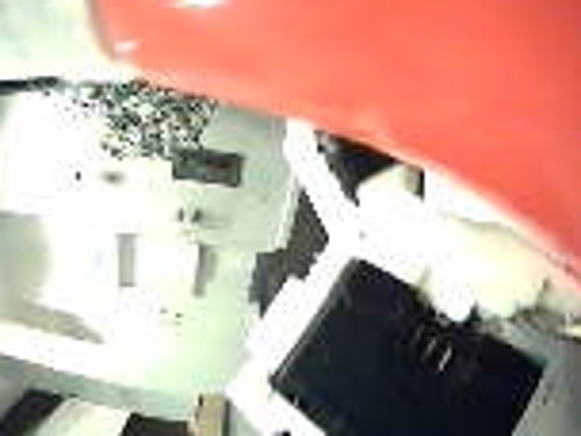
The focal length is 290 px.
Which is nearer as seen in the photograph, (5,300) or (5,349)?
(5,349)

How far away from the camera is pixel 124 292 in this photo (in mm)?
3495

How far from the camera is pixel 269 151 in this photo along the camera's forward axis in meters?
3.107

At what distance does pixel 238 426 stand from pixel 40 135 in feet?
11.950

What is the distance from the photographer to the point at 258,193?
10.519ft

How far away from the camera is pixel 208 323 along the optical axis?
11.590 ft

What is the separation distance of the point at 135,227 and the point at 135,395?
1.884m

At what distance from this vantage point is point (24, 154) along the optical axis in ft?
7.796

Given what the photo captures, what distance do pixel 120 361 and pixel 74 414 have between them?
7.251 ft

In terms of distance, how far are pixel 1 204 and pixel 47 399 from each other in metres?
3.478

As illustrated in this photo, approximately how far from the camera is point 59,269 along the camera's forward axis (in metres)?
3.178

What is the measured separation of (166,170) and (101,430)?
4.019 metres

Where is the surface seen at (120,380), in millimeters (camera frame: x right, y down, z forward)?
(-1636, 1611, 2252)

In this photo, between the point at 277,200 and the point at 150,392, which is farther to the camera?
the point at 277,200

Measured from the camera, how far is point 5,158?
2.310 meters

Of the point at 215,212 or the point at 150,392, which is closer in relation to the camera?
the point at 150,392

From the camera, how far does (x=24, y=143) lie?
2.346 meters

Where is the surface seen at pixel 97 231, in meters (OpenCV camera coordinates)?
(-2.418, 0.092, 3.171)

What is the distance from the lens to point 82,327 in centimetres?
341.9

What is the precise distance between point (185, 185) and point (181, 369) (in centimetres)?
200.6

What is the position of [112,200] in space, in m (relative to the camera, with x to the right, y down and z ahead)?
(-1.914, -0.258, 2.827)
